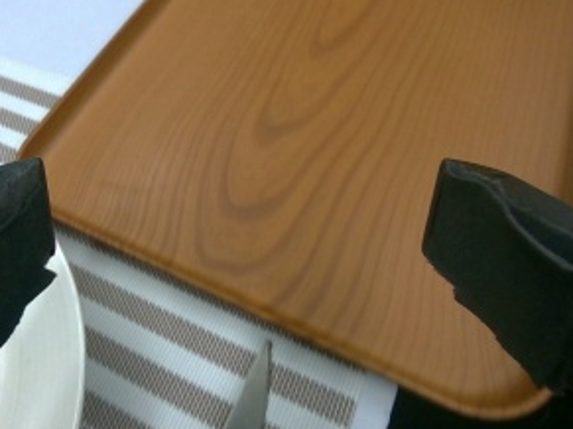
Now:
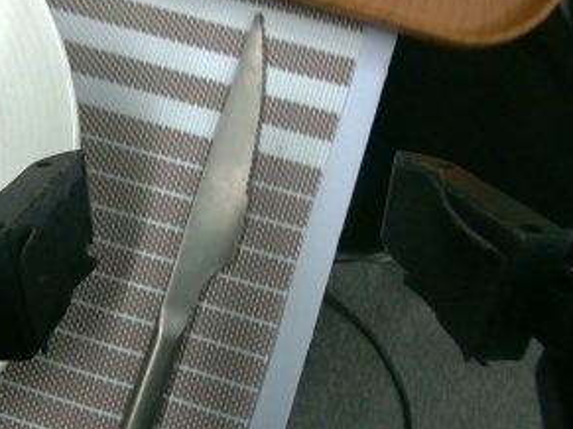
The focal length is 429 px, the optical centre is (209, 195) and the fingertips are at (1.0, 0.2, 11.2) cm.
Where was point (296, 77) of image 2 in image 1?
[296, 408]
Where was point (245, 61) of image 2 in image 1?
[249, 382]
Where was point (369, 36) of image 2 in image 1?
[370, 381]
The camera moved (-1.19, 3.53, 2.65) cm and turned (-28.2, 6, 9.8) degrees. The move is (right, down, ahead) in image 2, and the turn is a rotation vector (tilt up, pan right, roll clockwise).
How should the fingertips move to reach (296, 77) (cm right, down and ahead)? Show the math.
In image 1: (296, 408)
Lens distortion: small
With the camera's turn undone = (296, 408) rotated by (28.2, -6, -9.8) degrees = (257, 169)
Parallax in y = 169 - 77 = 92 px
Pixels from centre = 169 - 195 = -26 px
Depth = (focal length * move down - pixels from centre * move ahead) / parallax = (429 * 3.53 - (-26) * 2.65) / 92 = (1514.37 - (-68.9)) / 92 = 1583.27 / 92 = 17.2 cm
Right of the camera = (x - centre x) * depth / focal length = (296 - 209) * 17.2 / 429 = 3.5 cm
Down from the camera = (y - centre y) * depth / focal length = (77 - 195) * 17.2 / 429 = -4.7 cm
Offset = (right, down, depth) - fingertips = (3.5, -4.7, 17.2) - (1.0, 0.2, 11.2) = (2.5, -4.9, 6.0) cm
Between the fingers? no
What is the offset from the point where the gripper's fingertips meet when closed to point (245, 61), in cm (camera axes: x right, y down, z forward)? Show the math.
In image 1: (249, 382)
Lens distortion: small
With the camera's turn undone = (249, 382) rotated by (28.2, -6, -9.8) degrees = (213, 156)
Parallax in y = 156 - 61 = 95 px
Pixels from centre = 156 - 195 = -39 px
Depth = (focal length * move down - pixels from centre * move ahead) / parallax = (429 * 3.53 - (-39) * 2.65) / 95 = (1514.37 - (-103.35)) / 95 = 1617.72 / 95 = 17.0 cm
Right of the camera = (x - centre x) * depth / focal length = (245 - 209) * 17.0 / 429 = 1.4 cm
Down from the camera = (y - centre y) * depth / focal length = (61 - 195) * 17.0 / 429 = -5.3 cm
Offset = (right, down, depth) - fingertips = (1.4, -5.3, 17.0) - (1.0, 0.2, 11.2) = (0.4, -5.5, 5.8) cm
Between the fingers? no
